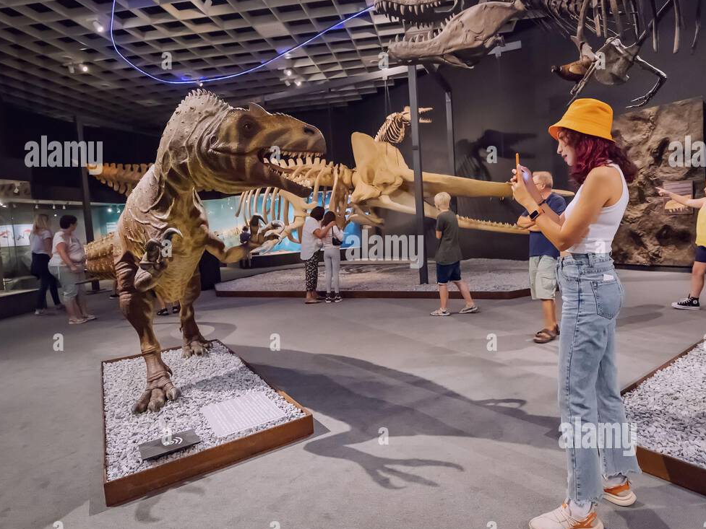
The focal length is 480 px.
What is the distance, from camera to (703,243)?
17.4 feet

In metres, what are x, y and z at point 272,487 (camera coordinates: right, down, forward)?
(-0.42, 1.19, 2.52)

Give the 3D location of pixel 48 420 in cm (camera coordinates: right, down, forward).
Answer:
(-235, 122, 383)

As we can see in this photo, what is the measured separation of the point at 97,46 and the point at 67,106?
444 centimetres

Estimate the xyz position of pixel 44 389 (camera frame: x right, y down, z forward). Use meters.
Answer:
(-2.86, 1.17, 4.61)

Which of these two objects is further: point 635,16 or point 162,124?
point 162,124

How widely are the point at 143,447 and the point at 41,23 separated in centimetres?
897

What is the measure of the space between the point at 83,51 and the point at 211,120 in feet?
28.8

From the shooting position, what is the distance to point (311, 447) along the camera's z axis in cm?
295

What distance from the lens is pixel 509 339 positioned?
16.3 ft

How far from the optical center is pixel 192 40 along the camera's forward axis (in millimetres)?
10059

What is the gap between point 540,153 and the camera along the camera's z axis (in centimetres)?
1047

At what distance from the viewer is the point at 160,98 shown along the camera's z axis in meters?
13.4

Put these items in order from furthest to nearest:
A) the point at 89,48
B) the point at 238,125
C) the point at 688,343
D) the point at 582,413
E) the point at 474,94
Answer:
1. the point at 474,94
2. the point at 89,48
3. the point at 688,343
4. the point at 238,125
5. the point at 582,413

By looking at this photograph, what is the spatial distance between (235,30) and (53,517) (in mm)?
9370

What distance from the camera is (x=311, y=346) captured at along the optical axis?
17.6 ft

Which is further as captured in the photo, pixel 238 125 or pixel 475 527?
pixel 238 125

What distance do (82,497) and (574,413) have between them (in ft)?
8.42

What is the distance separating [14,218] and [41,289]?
6.09 ft

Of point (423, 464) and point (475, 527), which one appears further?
point (423, 464)

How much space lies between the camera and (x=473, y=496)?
226cm

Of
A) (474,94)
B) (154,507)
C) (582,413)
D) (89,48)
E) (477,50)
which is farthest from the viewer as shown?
(474,94)

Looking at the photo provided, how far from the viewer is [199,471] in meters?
2.73
